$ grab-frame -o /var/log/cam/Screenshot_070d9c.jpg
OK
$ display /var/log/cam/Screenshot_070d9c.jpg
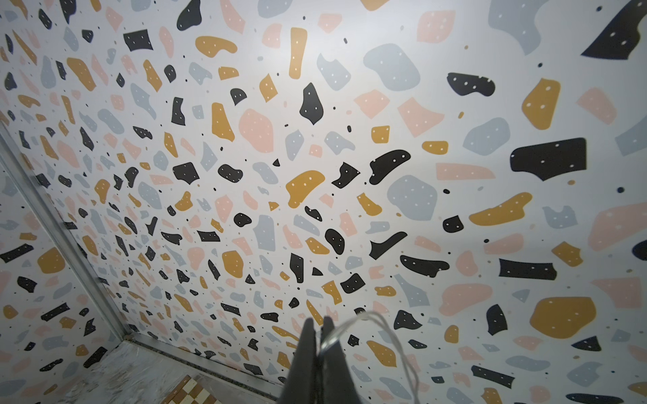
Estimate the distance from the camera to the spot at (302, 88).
283 millimeters
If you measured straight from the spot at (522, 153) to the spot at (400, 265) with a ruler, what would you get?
185 millimeters
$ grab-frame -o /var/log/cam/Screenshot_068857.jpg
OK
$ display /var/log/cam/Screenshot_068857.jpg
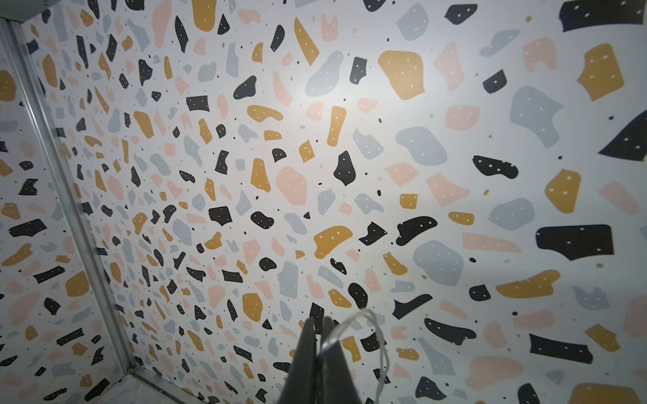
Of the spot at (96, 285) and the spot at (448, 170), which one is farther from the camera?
the spot at (96, 285)
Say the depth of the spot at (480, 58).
233 millimeters
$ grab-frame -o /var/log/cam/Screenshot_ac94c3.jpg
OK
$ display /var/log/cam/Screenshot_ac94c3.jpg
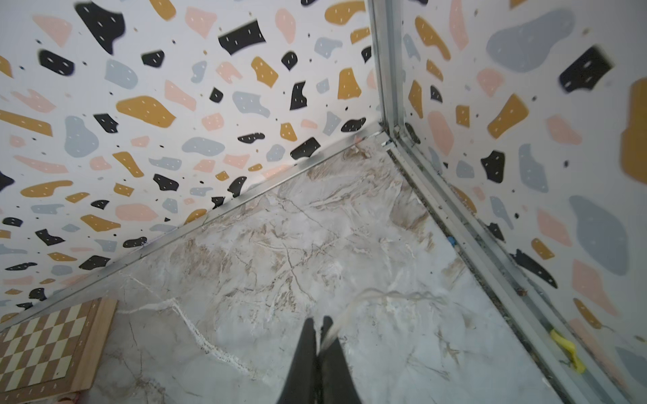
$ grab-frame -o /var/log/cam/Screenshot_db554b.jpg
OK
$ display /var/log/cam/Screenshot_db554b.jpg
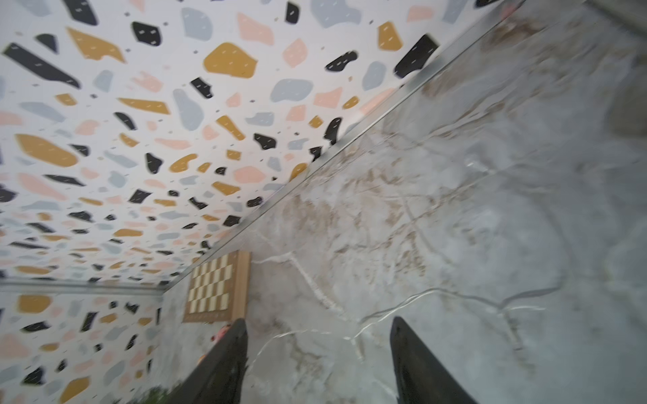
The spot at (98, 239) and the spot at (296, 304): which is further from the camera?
the spot at (98, 239)
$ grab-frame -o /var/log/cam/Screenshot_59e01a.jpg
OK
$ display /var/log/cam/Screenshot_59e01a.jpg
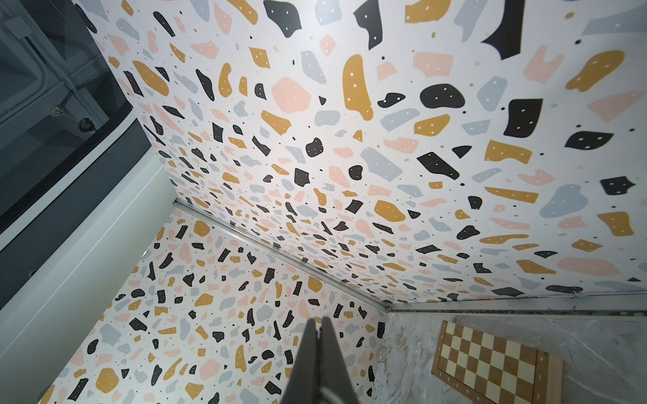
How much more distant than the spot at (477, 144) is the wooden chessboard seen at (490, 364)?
166 millimeters
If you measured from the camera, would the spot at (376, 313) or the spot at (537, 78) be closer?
the spot at (537, 78)
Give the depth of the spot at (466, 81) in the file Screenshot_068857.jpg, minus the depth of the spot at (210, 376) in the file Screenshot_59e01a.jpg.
-521 millimeters
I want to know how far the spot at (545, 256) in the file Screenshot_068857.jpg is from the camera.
245 millimeters
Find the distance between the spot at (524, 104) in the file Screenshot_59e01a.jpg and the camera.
213 millimeters
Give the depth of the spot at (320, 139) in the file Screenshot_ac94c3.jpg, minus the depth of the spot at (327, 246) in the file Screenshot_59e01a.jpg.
-285 millimeters
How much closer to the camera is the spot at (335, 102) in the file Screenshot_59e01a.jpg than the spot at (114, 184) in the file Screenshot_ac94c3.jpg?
72 millimeters
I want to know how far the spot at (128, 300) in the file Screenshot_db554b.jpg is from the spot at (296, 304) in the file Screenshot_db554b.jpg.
792 millimeters
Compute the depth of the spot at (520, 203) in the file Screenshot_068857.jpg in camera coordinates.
244 millimeters
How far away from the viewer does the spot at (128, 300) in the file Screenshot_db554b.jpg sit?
787 millimeters
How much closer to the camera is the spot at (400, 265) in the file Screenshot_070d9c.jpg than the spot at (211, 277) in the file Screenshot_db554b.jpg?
174 millimeters
